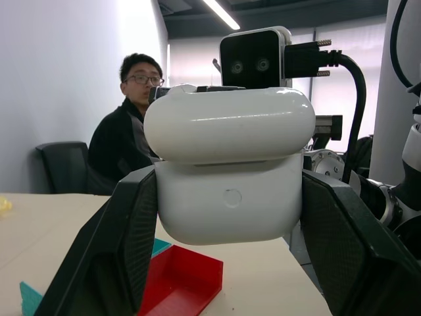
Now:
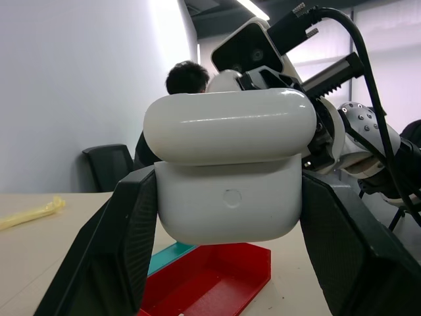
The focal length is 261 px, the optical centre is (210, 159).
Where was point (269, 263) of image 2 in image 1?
[221, 274]
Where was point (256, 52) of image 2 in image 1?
moved
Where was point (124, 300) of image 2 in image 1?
on the gripper
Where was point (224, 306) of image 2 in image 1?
out of view
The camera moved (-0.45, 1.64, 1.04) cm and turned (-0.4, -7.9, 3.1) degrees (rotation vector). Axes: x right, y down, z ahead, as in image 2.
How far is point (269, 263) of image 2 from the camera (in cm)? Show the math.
In image 1: (221, 274)
Lens distortion: small
Corrected for the turn = (221, 274) rotated by (0.4, 7.9, -3.1) degrees = (264, 272)
Disparity in y = 272 - 263 = 9 px, too small to triangulate
Estimated depth ≈ 32.7 cm
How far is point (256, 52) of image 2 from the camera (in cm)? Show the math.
In image 1: it moved, so can't triangulate
Estimated depth ≈ 18.6 cm
